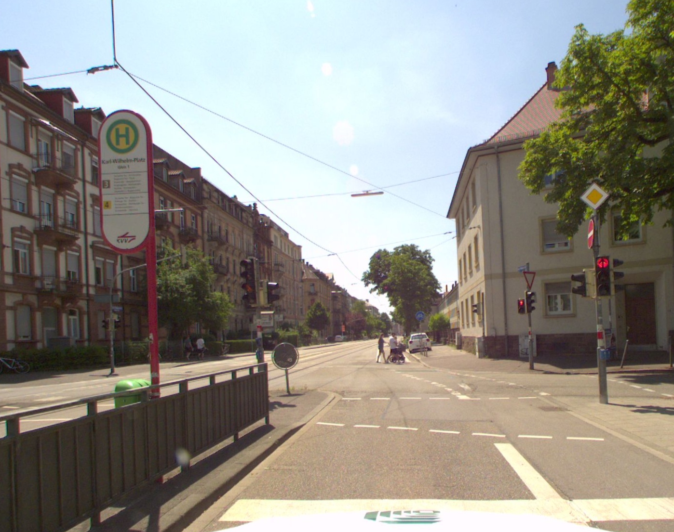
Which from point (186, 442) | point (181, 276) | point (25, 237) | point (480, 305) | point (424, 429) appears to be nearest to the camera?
point (186, 442)

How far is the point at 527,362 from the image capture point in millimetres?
19027

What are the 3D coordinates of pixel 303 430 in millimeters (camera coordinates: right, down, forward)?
(-509, 2629, 7418)

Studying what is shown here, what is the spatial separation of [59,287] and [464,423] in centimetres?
3175

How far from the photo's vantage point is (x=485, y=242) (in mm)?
22854

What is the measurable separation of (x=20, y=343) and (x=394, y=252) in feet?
143

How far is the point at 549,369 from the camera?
53.9 ft

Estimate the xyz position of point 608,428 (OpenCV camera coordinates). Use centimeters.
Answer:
(425, 248, 657)

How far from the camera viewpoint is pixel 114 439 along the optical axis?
393 centimetres

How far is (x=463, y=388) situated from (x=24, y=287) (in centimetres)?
2766

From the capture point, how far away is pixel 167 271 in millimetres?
39485

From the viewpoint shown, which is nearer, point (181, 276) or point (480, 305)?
point (480, 305)

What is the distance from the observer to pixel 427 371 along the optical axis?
1851 centimetres

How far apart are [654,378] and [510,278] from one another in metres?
10.5

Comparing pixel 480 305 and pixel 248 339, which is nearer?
pixel 480 305

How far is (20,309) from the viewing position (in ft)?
96.9

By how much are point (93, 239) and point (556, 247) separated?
31.1 meters

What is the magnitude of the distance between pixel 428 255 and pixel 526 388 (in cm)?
5217

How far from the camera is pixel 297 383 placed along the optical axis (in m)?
14.7

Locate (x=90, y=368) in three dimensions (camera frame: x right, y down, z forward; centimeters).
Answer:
(-1404, 604, 2863)

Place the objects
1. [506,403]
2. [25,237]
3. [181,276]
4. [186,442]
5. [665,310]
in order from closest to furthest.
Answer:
[186,442], [506,403], [665,310], [25,237], [181,276]

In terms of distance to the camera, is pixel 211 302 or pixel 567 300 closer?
pixel 567 300

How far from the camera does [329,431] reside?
7.27 metres
